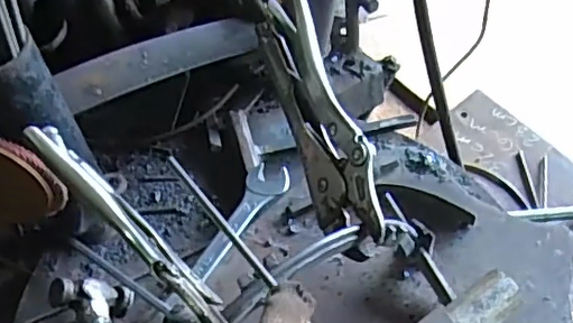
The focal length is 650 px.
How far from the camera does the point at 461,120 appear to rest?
3.222 feet

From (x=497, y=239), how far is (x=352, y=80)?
249mm

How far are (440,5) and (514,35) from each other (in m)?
0.98

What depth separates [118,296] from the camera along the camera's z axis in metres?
0.52

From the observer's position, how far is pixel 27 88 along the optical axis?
16.71 inches

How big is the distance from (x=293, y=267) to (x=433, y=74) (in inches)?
11.26

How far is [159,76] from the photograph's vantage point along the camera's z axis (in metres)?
0.61

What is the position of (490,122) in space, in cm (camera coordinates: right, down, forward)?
(30.9, -5.9, 97.5)

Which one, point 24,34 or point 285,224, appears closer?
point 24,34

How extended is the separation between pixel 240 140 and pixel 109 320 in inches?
7.98

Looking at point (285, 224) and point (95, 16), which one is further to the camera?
point (95, 16)

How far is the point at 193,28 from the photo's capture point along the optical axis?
654 mm

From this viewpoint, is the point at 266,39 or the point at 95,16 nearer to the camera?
the point at 266,39

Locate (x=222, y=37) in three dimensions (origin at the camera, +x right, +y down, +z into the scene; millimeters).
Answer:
(-63, -123, 656)

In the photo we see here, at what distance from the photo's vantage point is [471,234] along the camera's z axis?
0.53 metres

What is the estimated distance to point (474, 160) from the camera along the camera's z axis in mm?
944

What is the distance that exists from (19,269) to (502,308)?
0.40 meters

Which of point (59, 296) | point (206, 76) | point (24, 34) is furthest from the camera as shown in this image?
point (206, 76)

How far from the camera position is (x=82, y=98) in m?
0.58

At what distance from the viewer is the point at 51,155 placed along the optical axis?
39.7cm

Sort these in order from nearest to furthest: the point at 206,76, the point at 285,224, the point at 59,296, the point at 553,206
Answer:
the point at 59,296, the point at 285,224, the point at 206,76, the point at 553,206

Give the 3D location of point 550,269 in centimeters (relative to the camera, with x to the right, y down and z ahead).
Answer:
(20.7, 8.5, 50.2)

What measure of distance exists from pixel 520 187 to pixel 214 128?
0.50m
